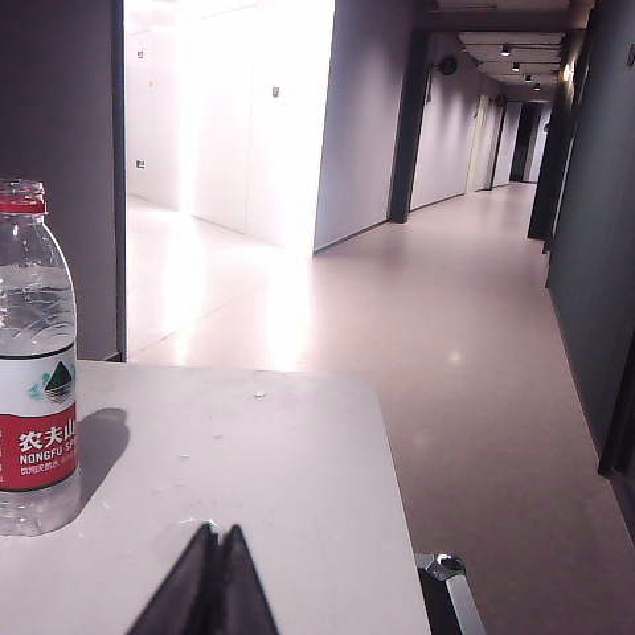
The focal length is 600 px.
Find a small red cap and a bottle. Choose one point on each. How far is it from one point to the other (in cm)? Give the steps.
Small red cap: at (8, 195), depth ≈ 35.4 cm
Bottle: at (20, 298), depth ≈ 35.8 cm
Gap across the image ≈ 6.0 cm
Depth gap = 35.8 − 35.4 = 0.4 cm
Distance = √(gap across the image² + depth gap²) = √(6.0² + 0.4²) = 6.0 cm
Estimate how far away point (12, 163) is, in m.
2.100
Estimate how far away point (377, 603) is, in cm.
36.5
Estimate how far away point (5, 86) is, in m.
2.010
